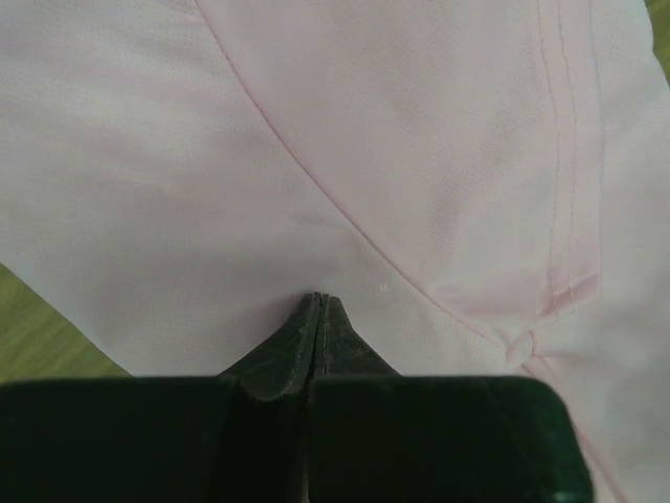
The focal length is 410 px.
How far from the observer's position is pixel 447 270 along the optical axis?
15.5 centimetres

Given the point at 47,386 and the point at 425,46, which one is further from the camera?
the point at 425,46

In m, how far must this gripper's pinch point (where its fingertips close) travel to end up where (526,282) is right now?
0.083

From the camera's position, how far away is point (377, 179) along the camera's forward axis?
143 mm

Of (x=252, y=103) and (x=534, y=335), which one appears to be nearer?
(x=252, y=103)

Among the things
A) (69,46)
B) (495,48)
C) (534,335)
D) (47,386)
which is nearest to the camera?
(47,386)

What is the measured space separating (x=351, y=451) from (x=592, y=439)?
22.1 centimetres

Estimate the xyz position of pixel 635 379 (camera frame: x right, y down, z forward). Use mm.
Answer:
(142, 58, 192)

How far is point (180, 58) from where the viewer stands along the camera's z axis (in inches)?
4.75

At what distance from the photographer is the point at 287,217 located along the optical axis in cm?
14.0

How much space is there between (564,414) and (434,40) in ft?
0.431

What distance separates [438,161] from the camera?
144 mm

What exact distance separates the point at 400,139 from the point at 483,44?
4.1 centimetres

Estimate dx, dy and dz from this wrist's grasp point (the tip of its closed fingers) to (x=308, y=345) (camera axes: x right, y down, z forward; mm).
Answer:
(-1, 4, -54)

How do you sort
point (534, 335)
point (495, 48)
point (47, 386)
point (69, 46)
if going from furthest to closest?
point (534, 335) > point (495, 48) > point (69, 46) > point (47, 386)

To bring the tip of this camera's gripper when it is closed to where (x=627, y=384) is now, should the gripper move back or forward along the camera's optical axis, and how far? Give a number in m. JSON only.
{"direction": "forward", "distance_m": 0.042}

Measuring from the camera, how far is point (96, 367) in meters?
0.151

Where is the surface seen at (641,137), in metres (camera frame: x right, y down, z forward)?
(0.115, -0.045, 0.154)

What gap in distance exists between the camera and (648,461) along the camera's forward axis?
0.212 m

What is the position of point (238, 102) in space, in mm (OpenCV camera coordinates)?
(-31, -48, 127)

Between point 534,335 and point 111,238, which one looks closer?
point 111,238

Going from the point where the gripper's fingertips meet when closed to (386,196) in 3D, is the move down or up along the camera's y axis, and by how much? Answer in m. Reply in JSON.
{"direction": "up", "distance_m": 0.038}

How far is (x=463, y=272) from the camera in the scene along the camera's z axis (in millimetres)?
156

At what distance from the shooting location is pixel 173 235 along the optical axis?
135 mm

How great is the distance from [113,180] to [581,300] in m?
0.183

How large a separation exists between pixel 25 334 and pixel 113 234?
2.06 inches

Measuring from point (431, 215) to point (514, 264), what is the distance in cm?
4.2
